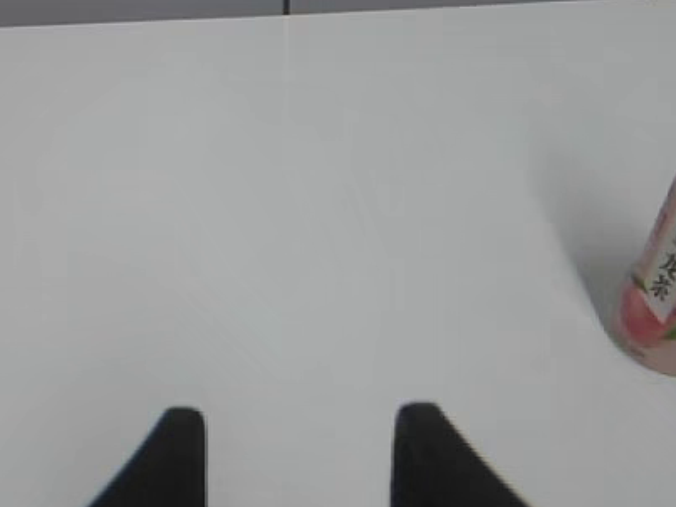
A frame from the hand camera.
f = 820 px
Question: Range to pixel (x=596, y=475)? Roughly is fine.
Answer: The depth is 39 cm.

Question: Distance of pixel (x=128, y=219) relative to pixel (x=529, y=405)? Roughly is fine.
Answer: 25 cm or so.

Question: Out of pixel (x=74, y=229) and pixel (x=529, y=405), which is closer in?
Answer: The nearer one is pixel (x=529, y=405).

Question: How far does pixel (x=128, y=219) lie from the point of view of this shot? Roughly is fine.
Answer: Looks like 49 cm.

